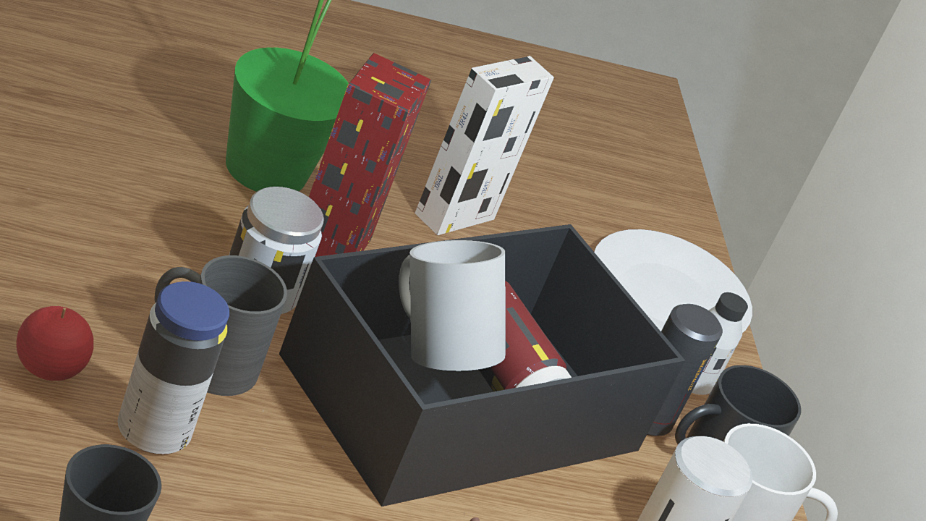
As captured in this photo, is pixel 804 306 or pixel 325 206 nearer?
pixel 325 206

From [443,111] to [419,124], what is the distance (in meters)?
0.049

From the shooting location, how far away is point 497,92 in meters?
2.023

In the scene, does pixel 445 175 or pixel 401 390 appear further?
pixel 445 175

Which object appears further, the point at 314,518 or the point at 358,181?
the point at 358,181

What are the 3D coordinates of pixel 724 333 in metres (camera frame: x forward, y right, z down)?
(2.016, 0.260, 0.072)

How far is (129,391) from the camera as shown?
172.3 cm

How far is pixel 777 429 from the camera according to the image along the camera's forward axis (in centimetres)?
192.4

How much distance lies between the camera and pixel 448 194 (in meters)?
2.102

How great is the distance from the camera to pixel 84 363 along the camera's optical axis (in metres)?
1.759

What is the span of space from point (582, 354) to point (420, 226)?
24.4 centimetres

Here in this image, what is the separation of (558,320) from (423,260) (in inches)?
10.95

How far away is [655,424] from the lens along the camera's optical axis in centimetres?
197.0

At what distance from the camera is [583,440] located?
6.208 feet

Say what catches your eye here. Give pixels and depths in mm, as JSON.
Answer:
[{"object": "mug", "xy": [455, 304], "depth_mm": 1788}]

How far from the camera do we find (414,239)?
2.110m

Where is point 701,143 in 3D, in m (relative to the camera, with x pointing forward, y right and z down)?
(3.674, 0.432, -0.212)

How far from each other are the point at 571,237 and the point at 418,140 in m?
0.322
